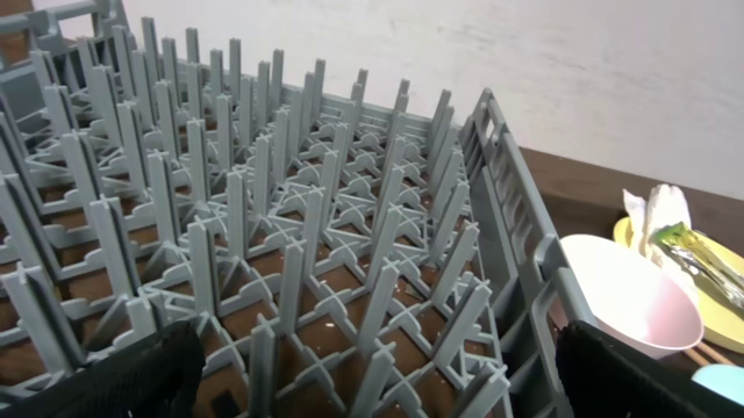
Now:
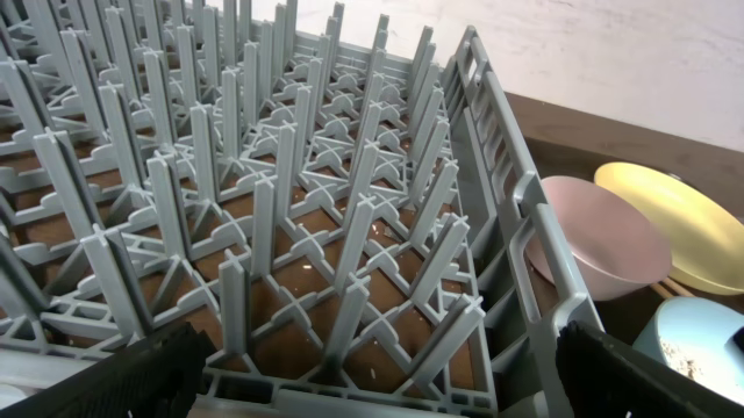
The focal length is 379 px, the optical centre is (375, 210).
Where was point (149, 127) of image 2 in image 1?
[185, 185]
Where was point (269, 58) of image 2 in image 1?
[297, 121]
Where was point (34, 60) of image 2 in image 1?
[88, 125]
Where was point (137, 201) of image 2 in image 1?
[171, 257]
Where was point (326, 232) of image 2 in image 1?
[349, 291]
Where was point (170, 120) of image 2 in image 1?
[205, 180]
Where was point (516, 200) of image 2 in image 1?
[537, 262]
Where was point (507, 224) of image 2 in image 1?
[529, 286]
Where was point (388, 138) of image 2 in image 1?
[409, 196]
